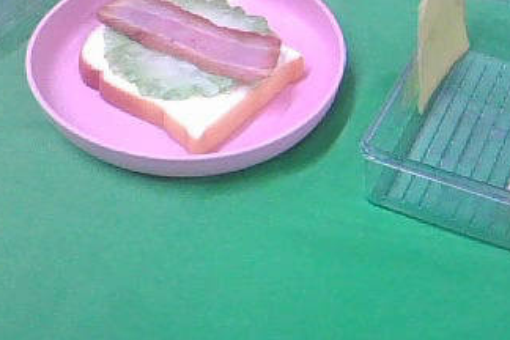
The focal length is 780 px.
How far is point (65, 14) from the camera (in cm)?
54.3
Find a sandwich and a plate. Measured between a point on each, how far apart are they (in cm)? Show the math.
Sandwich: pixel (189, 63), depth ≈ 50.7 cm
Plate: pixel (104, 131), depth ≈ 49.7 cm
Gap across the image ≈ 6.9 cm
Depth gap = 50.7 − 49.7 = 1.0 cm
Distance = √(gap across the image² + depth gap²) = √(6.9² + 1.0²) = 7.0 cm
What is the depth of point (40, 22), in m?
0.528
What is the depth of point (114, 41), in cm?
51.9
